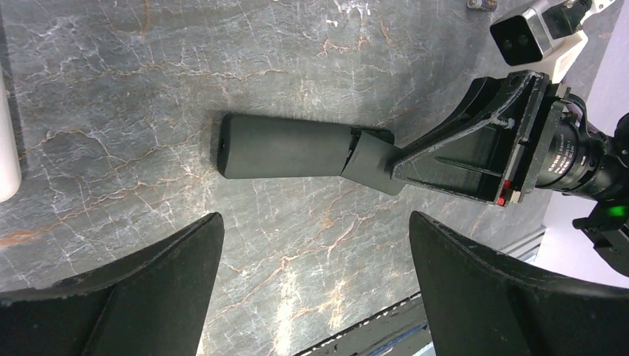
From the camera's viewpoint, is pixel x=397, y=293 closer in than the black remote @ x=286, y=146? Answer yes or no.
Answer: No
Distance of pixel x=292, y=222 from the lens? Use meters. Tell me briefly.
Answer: The depth of pixel x=292, y=222 is 0.246m.
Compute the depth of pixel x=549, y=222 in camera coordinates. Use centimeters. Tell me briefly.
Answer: The depth of pixel x=549, y=222 is 71.1cm.
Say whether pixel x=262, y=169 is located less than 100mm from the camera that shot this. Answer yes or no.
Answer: No
